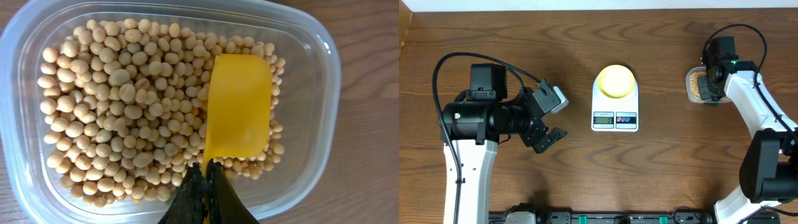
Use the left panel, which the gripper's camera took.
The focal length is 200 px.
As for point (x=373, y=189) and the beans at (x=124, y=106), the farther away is point (x=373, y=189).
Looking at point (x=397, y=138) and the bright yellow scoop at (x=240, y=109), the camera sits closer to the bright yellow scoop at (x=240, y=109).
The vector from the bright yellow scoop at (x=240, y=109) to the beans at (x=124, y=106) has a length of 0.058 metres.
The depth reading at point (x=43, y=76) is 0.082 metres.
